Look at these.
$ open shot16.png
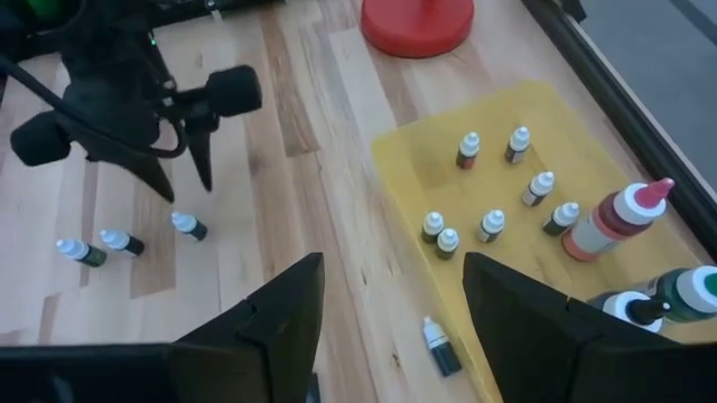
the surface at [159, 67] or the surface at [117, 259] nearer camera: The surface at [159, 67].
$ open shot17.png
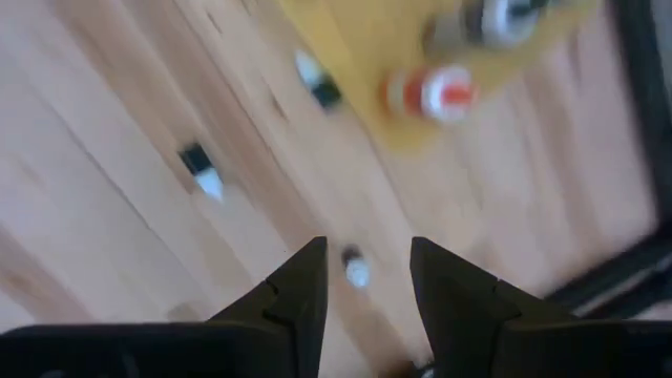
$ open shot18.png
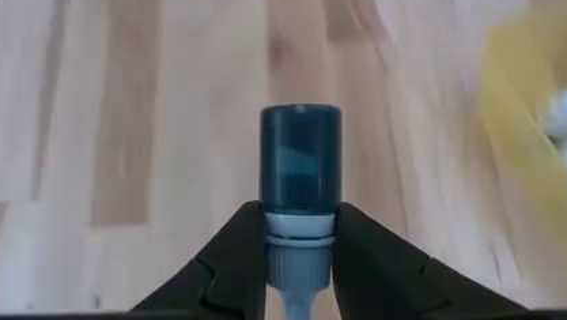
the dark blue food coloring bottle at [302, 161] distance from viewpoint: 9.8 cm.
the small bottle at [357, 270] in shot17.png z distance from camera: 32.0 cm.
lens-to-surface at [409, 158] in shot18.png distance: 27.5 cm.
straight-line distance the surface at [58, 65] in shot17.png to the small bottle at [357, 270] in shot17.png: 28.7 cm.
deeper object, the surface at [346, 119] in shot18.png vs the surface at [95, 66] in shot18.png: The surface at [95, 66] in shot18.png.
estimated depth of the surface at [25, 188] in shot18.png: 32.2 cm.
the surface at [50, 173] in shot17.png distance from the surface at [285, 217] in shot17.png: 18.8 cm.
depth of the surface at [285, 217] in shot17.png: 30.7 cm.
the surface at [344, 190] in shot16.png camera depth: 38.7 cm.
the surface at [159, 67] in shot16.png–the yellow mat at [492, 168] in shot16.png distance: 32.0 cm.
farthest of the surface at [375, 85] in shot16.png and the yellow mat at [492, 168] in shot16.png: The surface at [375, 85] in shot16.png.
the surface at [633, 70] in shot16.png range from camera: 151.0 cm.
